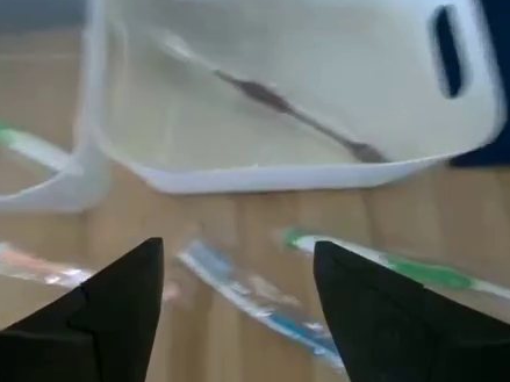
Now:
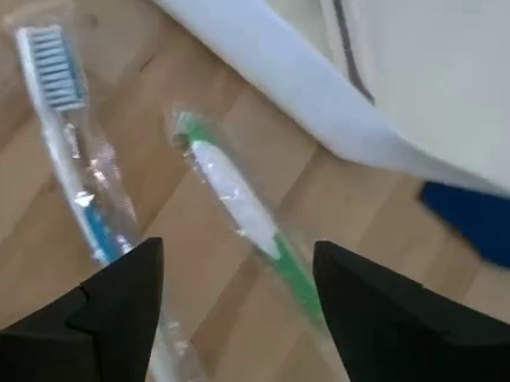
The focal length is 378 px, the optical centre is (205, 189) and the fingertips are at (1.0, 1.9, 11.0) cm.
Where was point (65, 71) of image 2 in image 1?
[214, 257]
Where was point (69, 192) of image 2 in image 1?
[253, 312]
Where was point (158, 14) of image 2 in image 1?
[230, 195]
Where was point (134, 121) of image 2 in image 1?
[258, 254]
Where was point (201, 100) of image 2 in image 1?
[283, 216]
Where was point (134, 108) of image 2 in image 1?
[254, 248]
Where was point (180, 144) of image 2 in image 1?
[290, 248]
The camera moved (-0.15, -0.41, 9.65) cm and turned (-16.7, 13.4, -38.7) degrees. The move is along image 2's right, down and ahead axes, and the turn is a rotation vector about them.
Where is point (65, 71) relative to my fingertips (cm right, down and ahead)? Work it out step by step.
Same point in image 1: (214, 257)
Lens distortion: small
Corrected for the turn = (214, 257) rotated by (16.7, -13.4, 38.7) degrees = (122, 115)
Parallax in x = 122 − 65 = 57 px
Pixels from centre = 122 − 205 = -83 px
Depth = (focal length × move right − pixels from centre × move ahead) / parallax = (378 × (-0.15) − (-83) × 9.65) / 57 = (-56.7 − (-800.95)) / 57 = 744.25 / 57 = 13.1 cm
Right of the camera = (x − centre x) × depth / focal length = (65 − 205) × 13.1 / 378 = -4.9 cm
Down from the camera = (y − centre y) × depth / focal length = (71 − 189) × 13.1 / 378 = -4.1 cm
From the fingertips = (right, down, depth) − fingertips = (-4.9, -4.1, 13.1) − (1.0, 1.9, 11.0) = (-5.9, -6.0, 2.1) cm
Is that point where the fingertips would close? no
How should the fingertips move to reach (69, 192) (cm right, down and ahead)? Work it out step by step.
Same point in image 1: (253, 312)
Lens distortion: small
Corrected for the turn = (253, 312) rotated by (16.7, -13.4, 38.7) degrees = (121, 180)
Parallax in x = 121 − 69 = 52 px
Pixels from centre = 121 − 205 = -84 px
Depth = (focal length × move right − pixels from centre × move ahead) / parallax = (378 × (-0.15) − (-84) × 9.65) / 52 = (-56.7 − (-810.6)) / 52 = 753.9 / 52 = 14.5 cm
Right of the camera = (x − centre x) × depth / focal length = (69 − 205) × 14.5 / 378 = -5.2 cm
Down from the camera = (y − centre y) × depth / focal length = (192 − 189) × 14.5 / 378 = 0.1 cm
From the fingertips = (right, down, depth) − fingertips = (-5.2, 0.1, 14.5) − (1.0, 1.9, 11.0) = (-6.2, -1.8, 3.5) cm
Is that point where the fingertips would close? no
